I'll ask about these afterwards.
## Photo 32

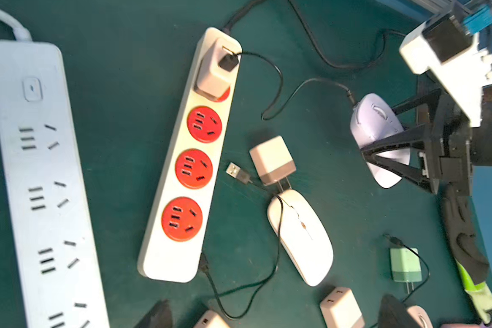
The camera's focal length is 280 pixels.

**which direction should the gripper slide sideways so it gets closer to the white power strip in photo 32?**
left

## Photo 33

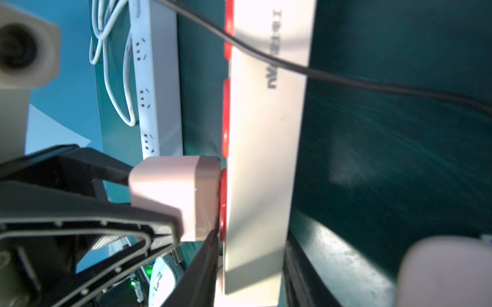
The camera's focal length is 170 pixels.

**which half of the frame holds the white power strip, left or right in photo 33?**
left

